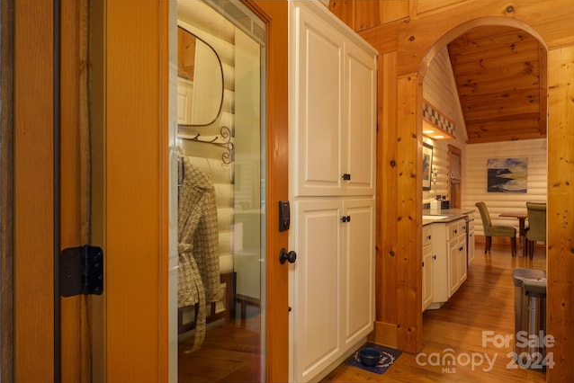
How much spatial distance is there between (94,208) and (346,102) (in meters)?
1.83

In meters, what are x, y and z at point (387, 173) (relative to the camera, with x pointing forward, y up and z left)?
(2.63, 0.14, -0.78)

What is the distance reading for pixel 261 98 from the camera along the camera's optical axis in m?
1.43

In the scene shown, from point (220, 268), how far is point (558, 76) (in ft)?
7.31

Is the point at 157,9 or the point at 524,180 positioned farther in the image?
the point at 524,180

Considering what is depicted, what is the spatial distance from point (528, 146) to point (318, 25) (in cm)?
764

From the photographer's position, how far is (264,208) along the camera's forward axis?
1.43 metres

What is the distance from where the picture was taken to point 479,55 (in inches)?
228

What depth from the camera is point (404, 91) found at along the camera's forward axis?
255cm

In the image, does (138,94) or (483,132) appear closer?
(138,94)

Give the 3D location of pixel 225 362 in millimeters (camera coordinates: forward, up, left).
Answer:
(1511, -766, 276)

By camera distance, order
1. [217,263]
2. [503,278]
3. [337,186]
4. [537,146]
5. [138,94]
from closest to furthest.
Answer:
[138,94] → [217,263] → [337,186] → [503,278] → [537,146]

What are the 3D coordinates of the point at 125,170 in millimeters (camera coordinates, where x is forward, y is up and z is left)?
(786, 49, 375)

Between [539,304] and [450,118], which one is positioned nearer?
[539,304]

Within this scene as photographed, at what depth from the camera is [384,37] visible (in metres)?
2.67

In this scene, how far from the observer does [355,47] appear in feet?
7.75

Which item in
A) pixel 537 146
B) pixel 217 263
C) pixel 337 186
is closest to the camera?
pixel 217 263

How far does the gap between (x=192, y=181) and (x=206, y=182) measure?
90 mm

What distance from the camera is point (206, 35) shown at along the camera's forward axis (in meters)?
1.42

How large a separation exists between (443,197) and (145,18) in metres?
5.78

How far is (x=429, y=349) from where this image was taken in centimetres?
260

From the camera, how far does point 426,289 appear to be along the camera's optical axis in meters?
3.16

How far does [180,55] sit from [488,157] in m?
8.49
